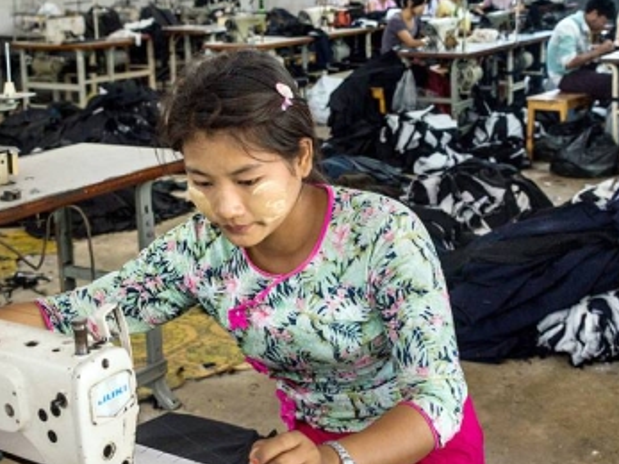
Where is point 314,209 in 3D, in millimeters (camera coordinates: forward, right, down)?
(1572, 8, -33)

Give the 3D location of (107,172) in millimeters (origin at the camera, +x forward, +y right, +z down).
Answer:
(3114, -583, -173)

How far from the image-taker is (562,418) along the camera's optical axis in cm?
311

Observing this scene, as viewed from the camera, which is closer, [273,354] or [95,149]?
[273,354]

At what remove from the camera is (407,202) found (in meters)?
5.06

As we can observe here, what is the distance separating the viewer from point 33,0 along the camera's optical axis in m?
10.0

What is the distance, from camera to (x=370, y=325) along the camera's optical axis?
4.99 feet

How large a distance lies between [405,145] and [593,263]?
9.37 ft

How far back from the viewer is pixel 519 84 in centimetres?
864

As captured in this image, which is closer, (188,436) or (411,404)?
(411,404)

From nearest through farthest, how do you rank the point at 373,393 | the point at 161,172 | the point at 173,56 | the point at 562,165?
1. the point at 373,393
2. the point at 161,172
3. the point at 562,165
4. the point at 173,56

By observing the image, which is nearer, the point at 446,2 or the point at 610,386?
the point at 610,386

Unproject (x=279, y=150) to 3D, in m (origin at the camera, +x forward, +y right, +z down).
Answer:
(1.44, -0.04, -0.11)

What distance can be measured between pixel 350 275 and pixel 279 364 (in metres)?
0.20

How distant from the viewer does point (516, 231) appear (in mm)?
3822

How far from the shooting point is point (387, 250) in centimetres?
149

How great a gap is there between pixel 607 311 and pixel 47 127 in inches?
157

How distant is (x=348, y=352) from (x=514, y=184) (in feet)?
11.5

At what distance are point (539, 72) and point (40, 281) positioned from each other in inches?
225

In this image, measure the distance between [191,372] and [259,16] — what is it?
227 inches

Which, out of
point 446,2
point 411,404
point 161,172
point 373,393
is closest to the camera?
point 411,404

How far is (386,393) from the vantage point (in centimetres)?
161

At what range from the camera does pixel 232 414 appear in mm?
3237
